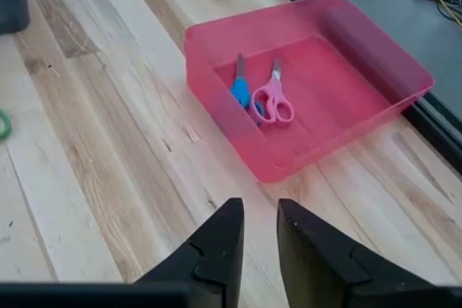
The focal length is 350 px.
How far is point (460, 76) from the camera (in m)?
2.174
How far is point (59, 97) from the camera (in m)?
0.376
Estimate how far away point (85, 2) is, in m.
0.467
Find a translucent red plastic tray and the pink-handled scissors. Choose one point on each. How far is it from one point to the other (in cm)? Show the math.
Translucent red plastic tray: at (354, 79), depth ≈ 49.3 cm
Pink-handled scissors: at (277, 112), depth ≈ 41.5 cm
Gap in the image plane ≈ 13.1 cm
Depth gap = 49.3 - 41.5 = 7.8 cm
Distance = √(gap in the image plane² + depth gap²) = √(13.1² + 7.8²) = 15.2 cm
